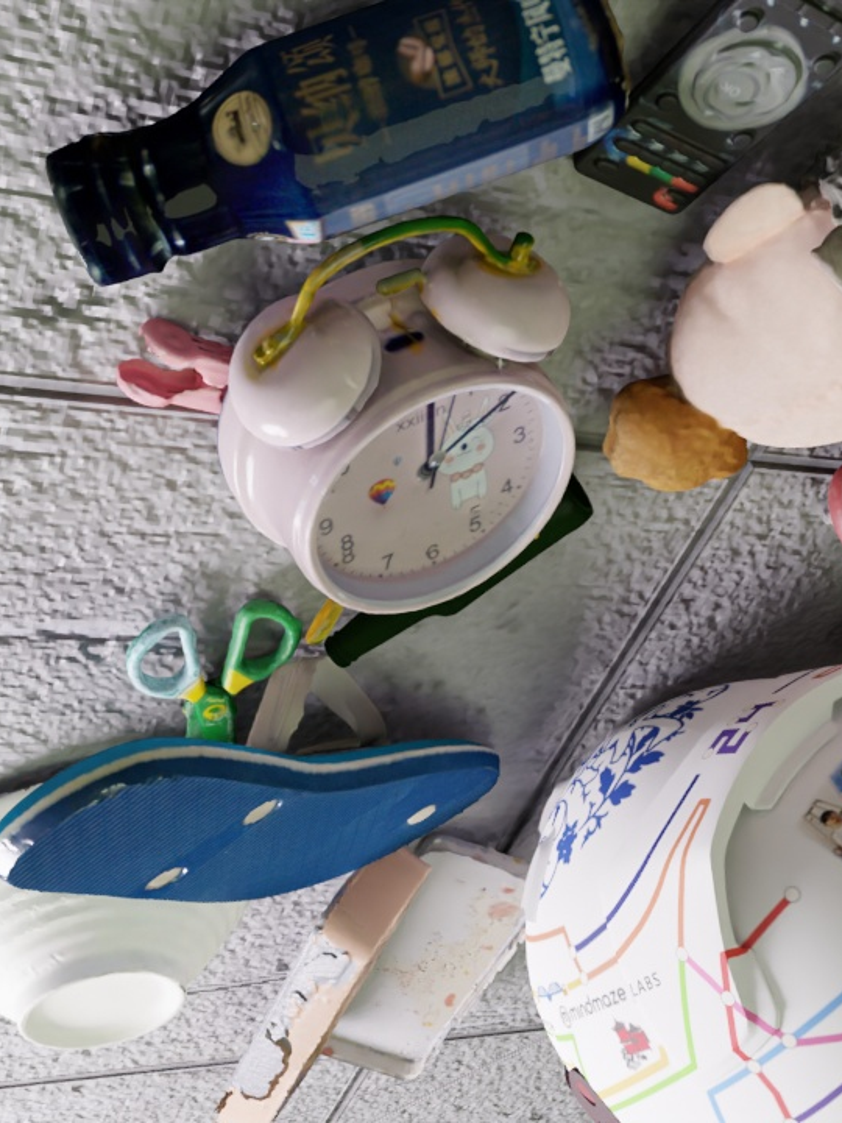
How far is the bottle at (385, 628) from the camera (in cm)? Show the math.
Edges: (332, 660), (590, 498)
True size: about 12.2 cm
Apparent size = sqrt((590 - 332)^2 + (660 - 498)^2) = 305 px
Focal length: about 1430 px
Depth = focal length * true size / apparent size = 1430 * 12.2 / 305 = 57.2 cm
